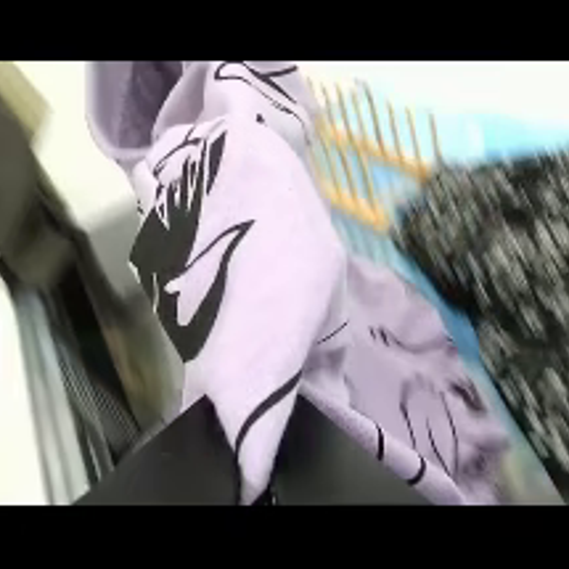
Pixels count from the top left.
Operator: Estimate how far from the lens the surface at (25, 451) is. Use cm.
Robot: 65.3 cm
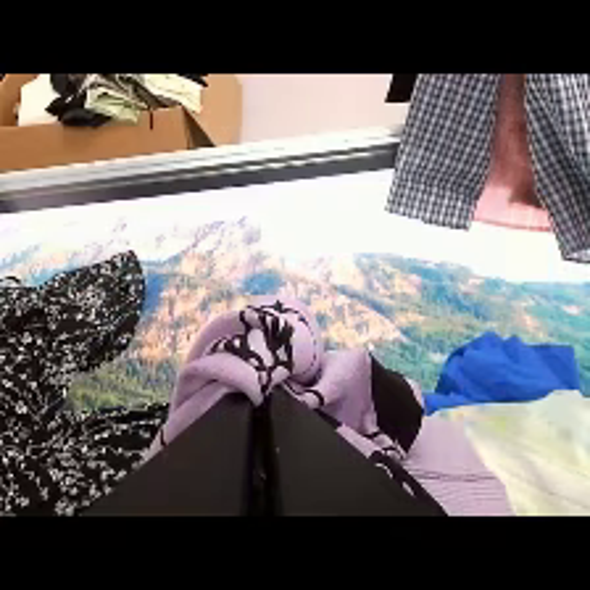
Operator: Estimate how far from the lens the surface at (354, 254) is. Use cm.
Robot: 93.3 cm
